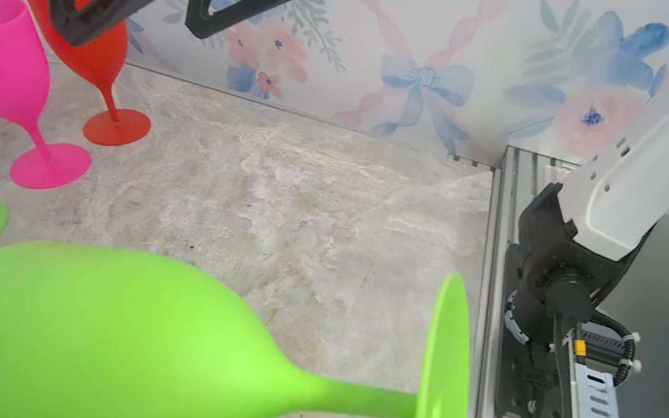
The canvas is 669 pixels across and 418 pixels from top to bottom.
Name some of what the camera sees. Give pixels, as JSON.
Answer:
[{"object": "lime-green wine glass", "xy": [84, 368]}]

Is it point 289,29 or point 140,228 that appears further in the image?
point 289,29

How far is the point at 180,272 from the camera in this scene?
12.6cm

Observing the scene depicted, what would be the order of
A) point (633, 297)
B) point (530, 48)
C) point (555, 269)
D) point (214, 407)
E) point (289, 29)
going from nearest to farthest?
point (214, 407) → point (555, 269) → point (633, 297) → point (530, 48) → point (289, 29)

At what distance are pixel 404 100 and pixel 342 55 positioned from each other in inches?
4.47

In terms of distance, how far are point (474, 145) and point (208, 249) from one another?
1.396 feet

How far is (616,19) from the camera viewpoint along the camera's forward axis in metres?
0.471

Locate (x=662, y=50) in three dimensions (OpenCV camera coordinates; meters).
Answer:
(0.419, -0.191, 0.470)

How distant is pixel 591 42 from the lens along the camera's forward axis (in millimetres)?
499

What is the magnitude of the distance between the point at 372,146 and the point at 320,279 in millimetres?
233

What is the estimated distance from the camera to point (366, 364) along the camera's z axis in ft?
1.285

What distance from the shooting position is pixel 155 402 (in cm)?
10.7

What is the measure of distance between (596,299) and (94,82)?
0.596 meters

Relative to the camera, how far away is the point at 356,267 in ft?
1.537

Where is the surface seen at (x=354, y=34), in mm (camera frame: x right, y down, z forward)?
(35, -241, 628)

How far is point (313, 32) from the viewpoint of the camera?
0.654m

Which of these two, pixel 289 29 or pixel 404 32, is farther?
pixel 289 29

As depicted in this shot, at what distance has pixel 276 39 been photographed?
0.688 metres
